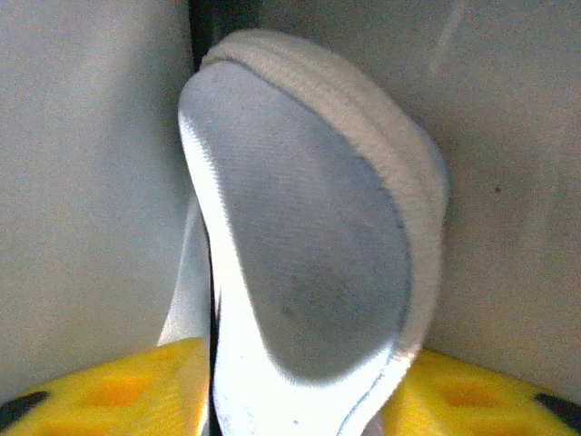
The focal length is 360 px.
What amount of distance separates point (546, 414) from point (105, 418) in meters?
0.072

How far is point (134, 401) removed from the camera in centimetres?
6.2

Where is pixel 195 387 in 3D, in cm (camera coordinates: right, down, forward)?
(-2.3, 4.0, 8.4)

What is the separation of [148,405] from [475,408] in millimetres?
56

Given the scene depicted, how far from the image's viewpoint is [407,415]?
0.069 meters

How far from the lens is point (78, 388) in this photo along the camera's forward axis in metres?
0.066

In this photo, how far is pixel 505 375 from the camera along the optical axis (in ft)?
0.228

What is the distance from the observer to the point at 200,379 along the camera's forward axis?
88 mm

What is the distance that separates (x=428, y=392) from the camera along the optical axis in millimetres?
65

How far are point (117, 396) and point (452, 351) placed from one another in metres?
0.071

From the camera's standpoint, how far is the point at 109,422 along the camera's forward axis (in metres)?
0.057

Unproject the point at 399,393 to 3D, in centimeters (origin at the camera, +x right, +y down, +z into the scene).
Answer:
(2.2, 3.5, 7.2)

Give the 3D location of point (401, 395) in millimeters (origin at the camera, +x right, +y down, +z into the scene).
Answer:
(22, 35, 71)

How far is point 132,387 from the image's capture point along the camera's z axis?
7.2cm

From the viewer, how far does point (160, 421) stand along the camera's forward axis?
63mm
